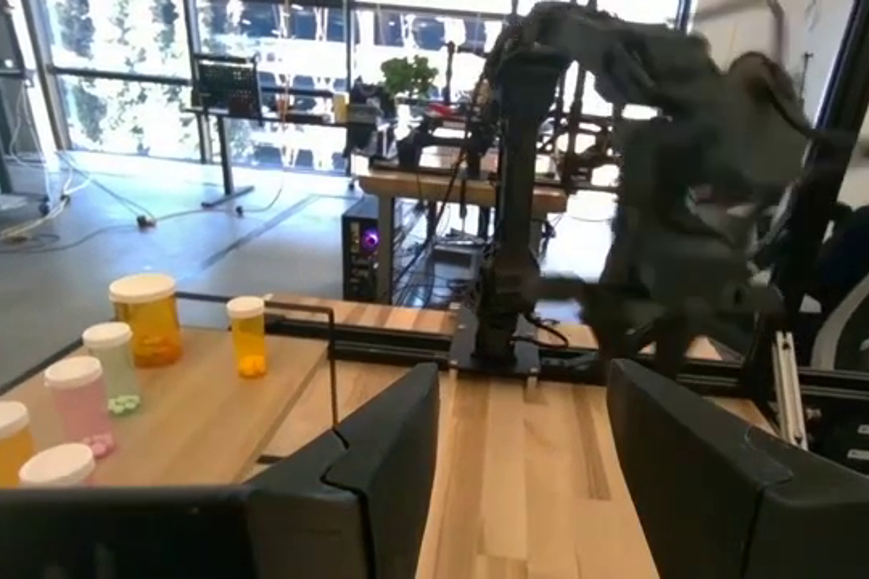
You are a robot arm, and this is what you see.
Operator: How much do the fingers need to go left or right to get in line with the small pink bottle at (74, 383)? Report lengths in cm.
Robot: 24.4 cm to the left, approximately.
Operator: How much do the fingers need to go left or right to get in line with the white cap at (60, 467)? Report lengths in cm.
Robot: 19.7 cm to the left, approximately.
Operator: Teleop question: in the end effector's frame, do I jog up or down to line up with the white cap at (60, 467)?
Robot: Go down.
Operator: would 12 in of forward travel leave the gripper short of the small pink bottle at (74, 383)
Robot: No
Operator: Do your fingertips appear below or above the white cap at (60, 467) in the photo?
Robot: The fingertips appear above the white cap at (60, 467) in the photo.
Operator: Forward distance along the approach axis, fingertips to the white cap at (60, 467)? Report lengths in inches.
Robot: 3.7 in along the approach axis.
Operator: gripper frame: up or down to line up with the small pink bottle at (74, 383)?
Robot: Shift down.
